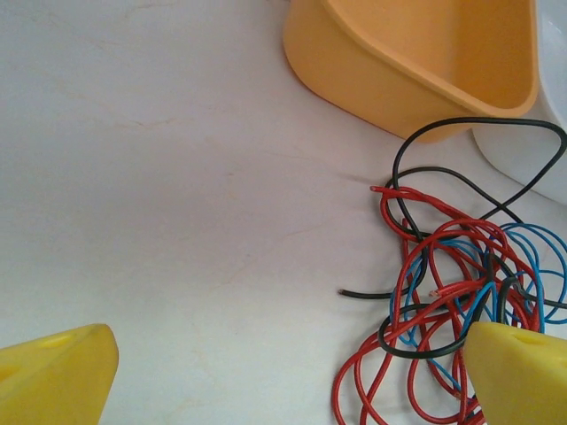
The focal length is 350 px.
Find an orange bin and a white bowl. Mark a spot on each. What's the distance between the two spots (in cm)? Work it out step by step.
Orange bin: at (404, 64), depth ~ 17.0 cm
White bowl: at (518, 150), depth ~ 24.8 cm
Gap across the image ~ 11.3 cm
Depth gap = 24.8 - 17.0 = 7.8 cm
Total distance = sqrt(gap across the image**2 + depth gap**2) = sqrt(11.3**2 + 7.8**2) = 13.7 cm
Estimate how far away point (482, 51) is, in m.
0.262
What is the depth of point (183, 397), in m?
0.152
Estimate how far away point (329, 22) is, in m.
0.169
